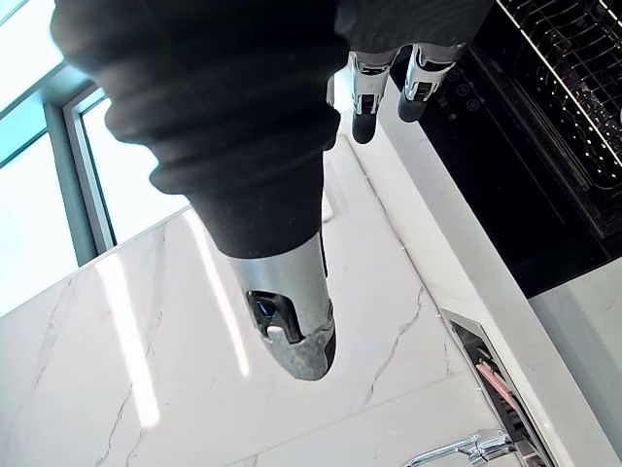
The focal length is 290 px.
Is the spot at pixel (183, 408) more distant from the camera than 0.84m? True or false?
false
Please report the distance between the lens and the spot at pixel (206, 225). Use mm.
62mm or so.
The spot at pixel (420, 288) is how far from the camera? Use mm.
Looks like 474mm.
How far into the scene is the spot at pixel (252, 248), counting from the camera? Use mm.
Around 62mm.
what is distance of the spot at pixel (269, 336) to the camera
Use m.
Around 0.07m.
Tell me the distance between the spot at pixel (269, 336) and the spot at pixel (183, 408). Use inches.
approx 26in
